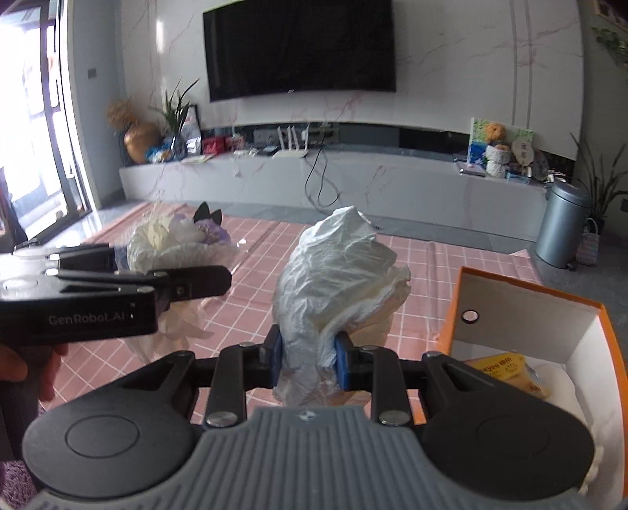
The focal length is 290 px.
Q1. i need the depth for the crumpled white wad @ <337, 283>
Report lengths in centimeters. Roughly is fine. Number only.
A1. 13

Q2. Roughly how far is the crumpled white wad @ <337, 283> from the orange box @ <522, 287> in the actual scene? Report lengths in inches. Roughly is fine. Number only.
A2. 11

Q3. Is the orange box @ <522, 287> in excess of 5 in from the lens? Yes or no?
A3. yes

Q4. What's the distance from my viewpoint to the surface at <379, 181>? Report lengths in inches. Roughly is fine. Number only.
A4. 58

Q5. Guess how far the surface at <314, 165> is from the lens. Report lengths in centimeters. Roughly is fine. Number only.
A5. 156

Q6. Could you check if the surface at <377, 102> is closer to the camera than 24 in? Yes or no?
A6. no

